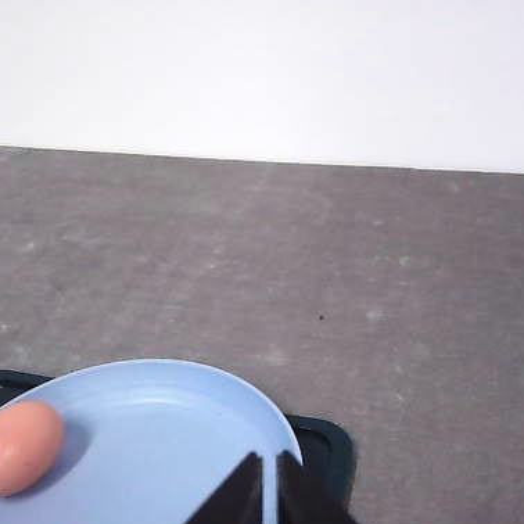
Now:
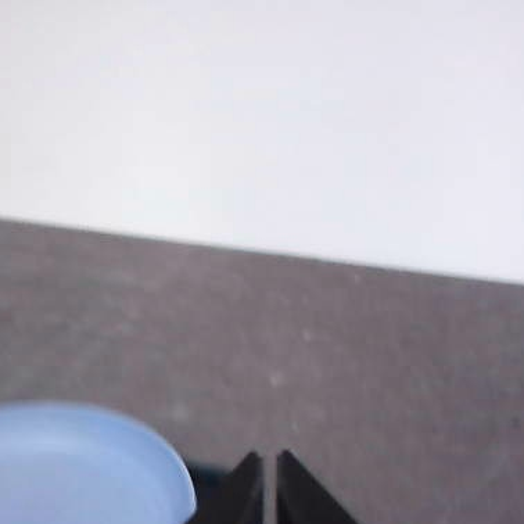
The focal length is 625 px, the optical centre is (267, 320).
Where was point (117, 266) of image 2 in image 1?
[197, 196]
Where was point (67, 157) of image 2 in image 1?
[136, 79]
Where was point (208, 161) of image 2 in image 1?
[285, 69]
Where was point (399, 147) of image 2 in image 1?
[504, 32]
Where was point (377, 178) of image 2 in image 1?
[478, 71]
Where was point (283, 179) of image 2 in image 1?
[369, 82]
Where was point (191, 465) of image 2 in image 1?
[291, 413]
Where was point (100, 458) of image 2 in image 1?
[200, 411]
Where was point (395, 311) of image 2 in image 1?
[502, 225]
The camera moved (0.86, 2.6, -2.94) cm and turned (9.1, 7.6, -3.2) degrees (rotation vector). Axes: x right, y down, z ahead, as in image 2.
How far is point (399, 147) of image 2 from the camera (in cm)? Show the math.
Match in image 1: (504, 32)
Lens distortion: small
Without the rotation = (504, 32) rotated by (-9.1, -7.6, 3.2) degrees = (415, 164)
Disparity in y = 164 - 147 = 17 px
Pixels from centre = 164 - 320 = -156 px
Depth = (focal length * move down - pixels from centre * move ahead) / disparity = (625 * 2.6 - (-156) * (-2.94)) / 17 = (1625 - 458.64) / 17 = 1166.36 / 17 = 68.6 cm
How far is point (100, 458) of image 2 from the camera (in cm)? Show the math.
Match in image 1: (200, 411)
Lens distortion: small
Without the rotation = (200, 411) rotated by (-9.1, -7.6, 3.2) degrees = (102, 513)
Disparity in y = 513 - 458 = 55 px
Pixels from centre = 513 - 320 = 193 px
Depth = (focal length * move down - pixels from centre * move ahead) / disparity = (625 * 2.6 - 193 * (-2.94)) / 55 = (1625 - (-567.42)) / 55 = 2192.42 / 55 = 39.9 cm
